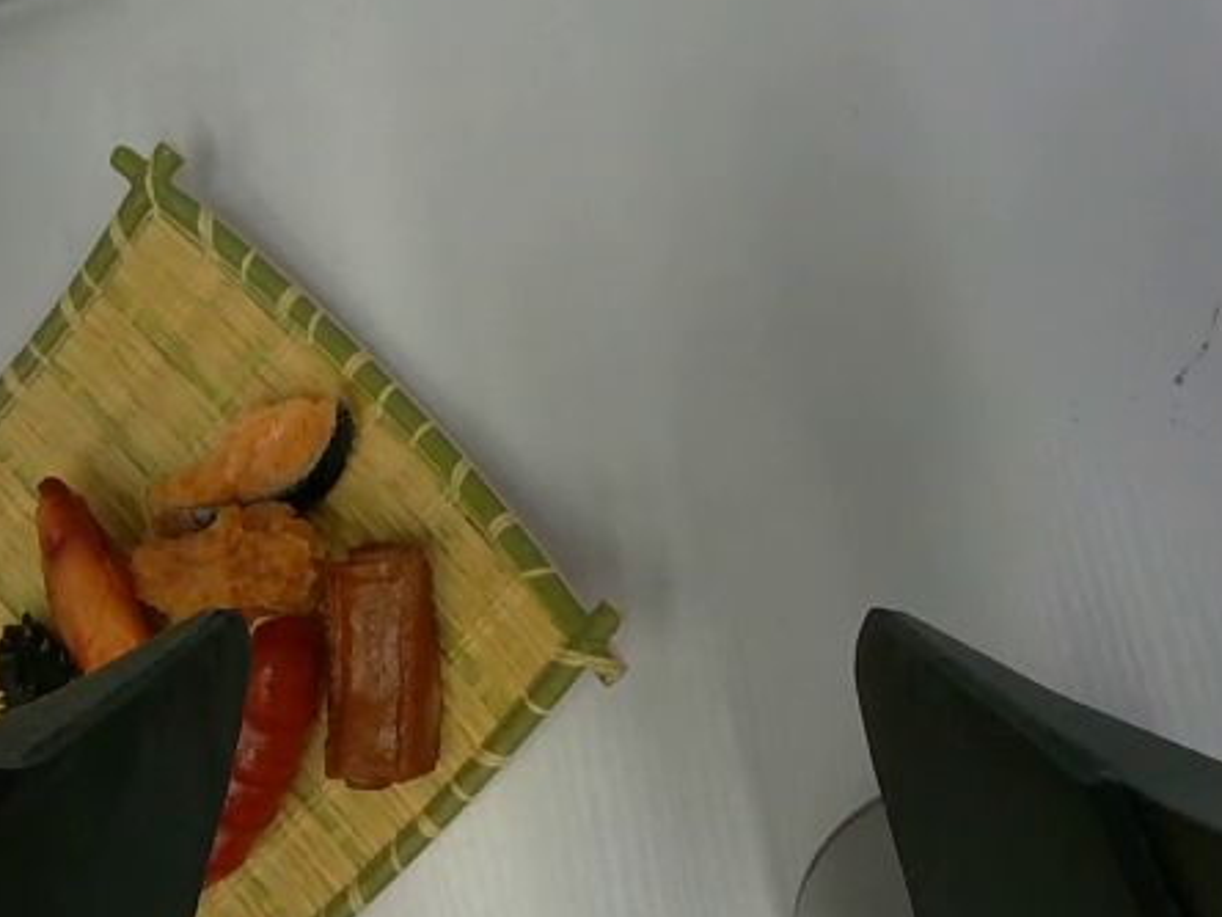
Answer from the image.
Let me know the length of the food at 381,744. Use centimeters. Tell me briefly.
A ruler laid along the food at 381,744 would read about 7.1cm.
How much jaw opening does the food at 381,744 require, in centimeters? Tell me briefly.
A grasp on the food at 381,744 requires a jaw opening of about 3.1cm.
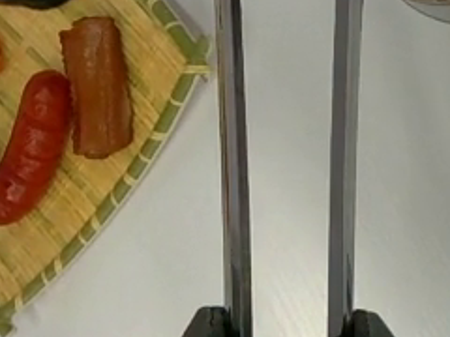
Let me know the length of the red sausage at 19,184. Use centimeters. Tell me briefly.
A ruler laid along the red sausage at 19,184 would read about 9.1cm.
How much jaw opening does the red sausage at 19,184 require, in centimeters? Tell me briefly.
A grasp on the red sausage at 19,184 requires a jaw opening of about 2.8cm.
